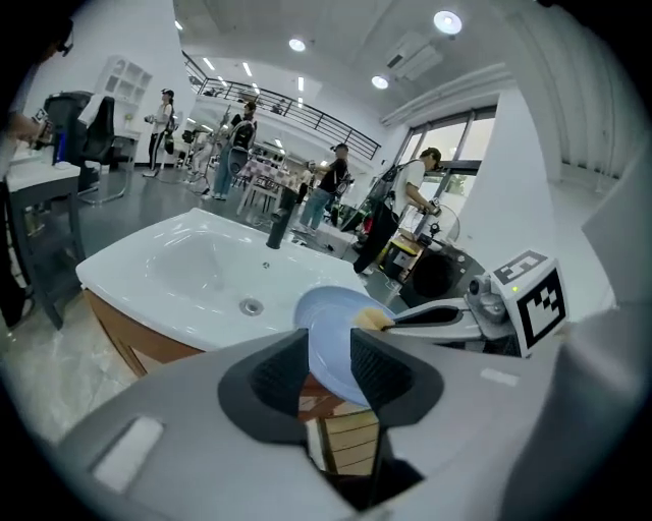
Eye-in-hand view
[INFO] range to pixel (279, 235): 0.44 metres
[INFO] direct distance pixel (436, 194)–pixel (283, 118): 4.69 metres
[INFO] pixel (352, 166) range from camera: 4.88 metres
